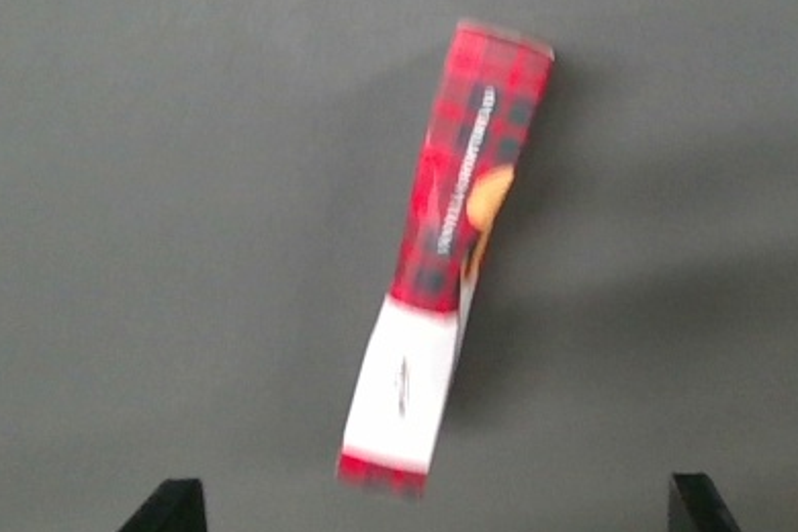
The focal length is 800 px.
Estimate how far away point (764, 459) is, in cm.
46.0
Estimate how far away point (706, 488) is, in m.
0.14
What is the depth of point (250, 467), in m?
0.47
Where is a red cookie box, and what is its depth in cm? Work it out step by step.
Pixel: (455, 248)
Edges: (378, 484), (506, 35)
Size in the image = sqrt((506 - 378)^2 + (484 - 35)^2) = 467 px
Actual size: about 21.4 cm
Distance = focal length * actual size / size in the image = 800 * 21.4 / 467 = 36.7 cm
